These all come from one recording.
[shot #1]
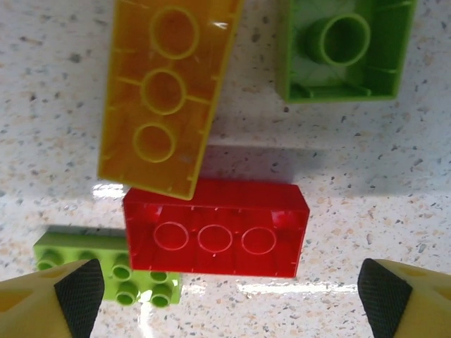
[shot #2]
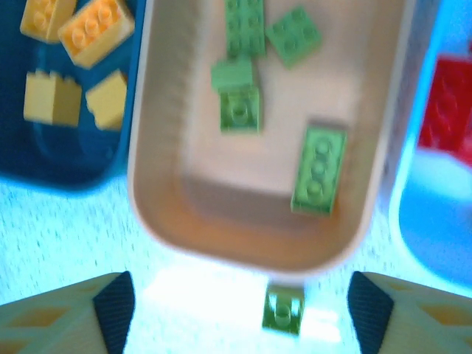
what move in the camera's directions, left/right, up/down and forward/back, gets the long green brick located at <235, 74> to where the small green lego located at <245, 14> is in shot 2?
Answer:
Right 0.3 in / up 2.2 in / forward 0.7 in
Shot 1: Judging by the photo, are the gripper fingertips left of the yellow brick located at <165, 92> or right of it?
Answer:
Right
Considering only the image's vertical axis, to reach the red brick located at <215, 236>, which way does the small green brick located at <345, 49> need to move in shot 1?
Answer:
Down
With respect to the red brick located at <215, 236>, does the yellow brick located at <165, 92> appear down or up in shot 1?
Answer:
Up
